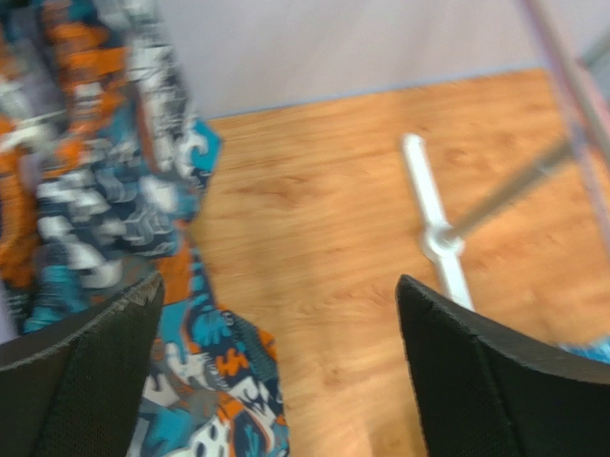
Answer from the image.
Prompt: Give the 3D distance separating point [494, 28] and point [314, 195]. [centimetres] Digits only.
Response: 41.1

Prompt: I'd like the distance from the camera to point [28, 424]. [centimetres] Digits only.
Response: 6.7

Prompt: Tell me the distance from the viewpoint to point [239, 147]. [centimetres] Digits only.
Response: 65.6

